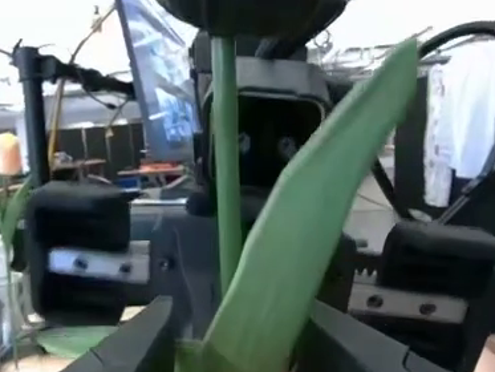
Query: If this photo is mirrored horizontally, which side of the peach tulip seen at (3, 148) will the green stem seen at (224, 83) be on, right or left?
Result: Left.
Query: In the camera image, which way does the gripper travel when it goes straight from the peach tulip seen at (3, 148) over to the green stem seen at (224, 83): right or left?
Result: Right.
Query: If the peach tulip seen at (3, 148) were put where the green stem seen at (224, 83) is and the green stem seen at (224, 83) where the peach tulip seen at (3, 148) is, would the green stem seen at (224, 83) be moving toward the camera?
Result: No.
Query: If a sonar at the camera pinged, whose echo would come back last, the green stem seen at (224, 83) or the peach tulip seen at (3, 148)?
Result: The peach tulip.
